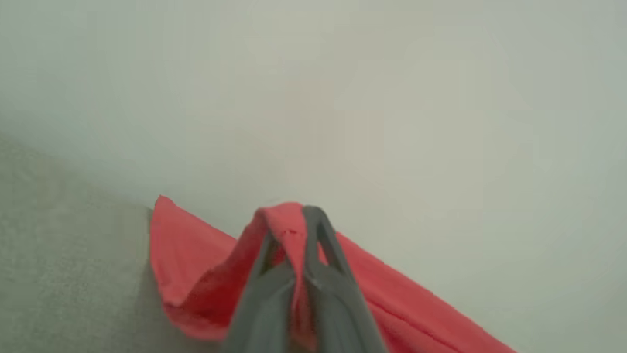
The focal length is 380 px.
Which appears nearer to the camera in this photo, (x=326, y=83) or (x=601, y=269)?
(x=326, y=83)

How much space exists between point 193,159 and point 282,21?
0.189 m

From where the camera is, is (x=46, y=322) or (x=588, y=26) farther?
(x=588, y=26)

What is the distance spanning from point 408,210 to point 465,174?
95mm

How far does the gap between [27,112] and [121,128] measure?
96 mm

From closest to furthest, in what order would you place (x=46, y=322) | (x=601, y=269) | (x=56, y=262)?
1. (x=46, y=322)
2. (x=56, y=262)
3. (x=601, y=269)

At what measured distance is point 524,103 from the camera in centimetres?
52.7

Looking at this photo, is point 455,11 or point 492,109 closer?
point 455,11

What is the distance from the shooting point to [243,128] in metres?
0.453

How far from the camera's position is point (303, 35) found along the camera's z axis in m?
0.423

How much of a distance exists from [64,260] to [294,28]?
32.9cm

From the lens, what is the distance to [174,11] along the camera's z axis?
1.249 feet

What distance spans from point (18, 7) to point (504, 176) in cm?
62.2

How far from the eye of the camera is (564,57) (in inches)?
20.10

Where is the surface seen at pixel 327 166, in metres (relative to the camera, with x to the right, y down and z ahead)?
(0.018, -0.013, 0.503)

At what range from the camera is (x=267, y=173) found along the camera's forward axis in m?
0.487

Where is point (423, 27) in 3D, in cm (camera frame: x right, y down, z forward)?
(12.6, -17.1, 45.3)

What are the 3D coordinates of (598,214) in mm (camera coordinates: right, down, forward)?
(459, 61, 621)

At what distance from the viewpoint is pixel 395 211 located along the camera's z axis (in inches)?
22.19

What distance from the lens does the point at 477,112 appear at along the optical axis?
519 millimetres

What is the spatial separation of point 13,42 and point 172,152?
0.188m

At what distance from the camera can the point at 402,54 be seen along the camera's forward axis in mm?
461

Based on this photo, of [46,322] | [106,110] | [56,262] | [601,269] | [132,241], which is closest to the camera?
[46,322]
